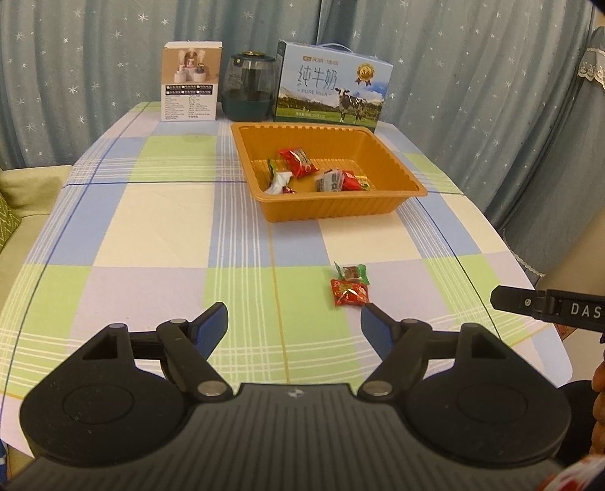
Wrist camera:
Please determine how far apart the orange tray @ (342,213) and pixel (186,155) are.
29.6 cm
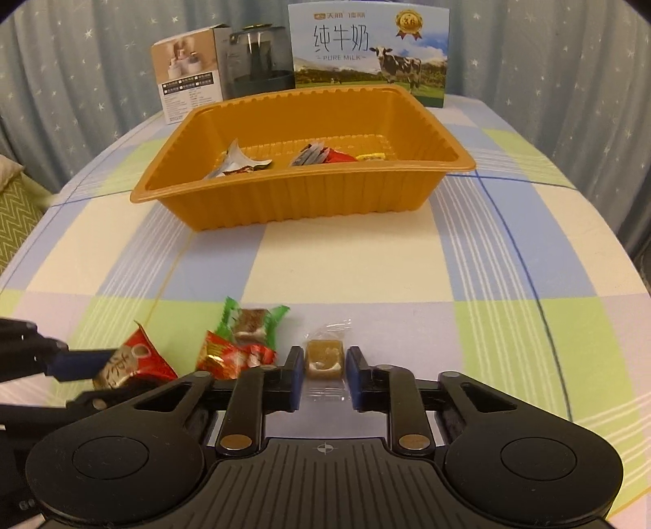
Please determine how far apart the checked tablecloth @ (350,261) and the green-wrapped candy @ (252,322) are.
8.8 cm
